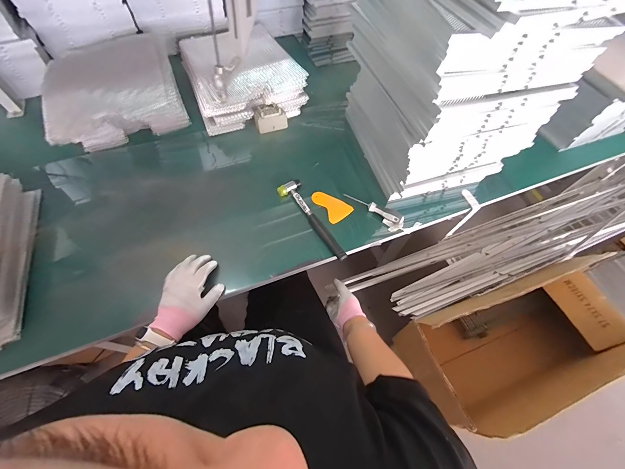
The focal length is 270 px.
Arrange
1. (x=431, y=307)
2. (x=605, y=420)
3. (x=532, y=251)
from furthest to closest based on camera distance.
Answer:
(x=605, y=420) > (x=532, y=251) > (x=431, y=307)

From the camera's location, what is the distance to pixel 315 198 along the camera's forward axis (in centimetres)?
69.4

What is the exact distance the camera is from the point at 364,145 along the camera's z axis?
2.512 feet

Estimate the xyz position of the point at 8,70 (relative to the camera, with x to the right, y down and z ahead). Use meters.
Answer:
(-0.834, -0.448, 0.754)

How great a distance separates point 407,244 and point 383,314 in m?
0.382

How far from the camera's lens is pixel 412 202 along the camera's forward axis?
2.426 feet

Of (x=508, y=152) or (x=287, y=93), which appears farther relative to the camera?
(x=287, y=93)

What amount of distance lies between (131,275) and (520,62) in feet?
4.002

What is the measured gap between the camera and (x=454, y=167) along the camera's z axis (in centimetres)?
62.2

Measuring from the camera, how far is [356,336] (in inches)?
22.56

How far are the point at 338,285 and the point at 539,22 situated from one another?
584mm

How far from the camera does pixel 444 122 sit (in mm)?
457

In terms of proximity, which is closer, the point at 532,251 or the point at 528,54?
the point at 528,54

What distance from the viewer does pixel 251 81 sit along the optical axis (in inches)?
29.67

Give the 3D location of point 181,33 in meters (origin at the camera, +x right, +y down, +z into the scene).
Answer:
(-0.437, -0.672, 0.919)

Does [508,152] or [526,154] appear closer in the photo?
[508,152]

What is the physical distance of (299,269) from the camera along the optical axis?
619mm

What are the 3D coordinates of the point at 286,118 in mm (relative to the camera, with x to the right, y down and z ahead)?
(-76, -337, 802)

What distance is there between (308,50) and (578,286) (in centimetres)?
122.3

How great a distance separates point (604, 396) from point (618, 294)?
528 millimetres

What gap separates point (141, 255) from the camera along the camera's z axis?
3.350ft

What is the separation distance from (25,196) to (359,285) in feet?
2.743

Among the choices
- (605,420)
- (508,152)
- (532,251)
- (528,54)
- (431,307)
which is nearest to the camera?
(528,54)
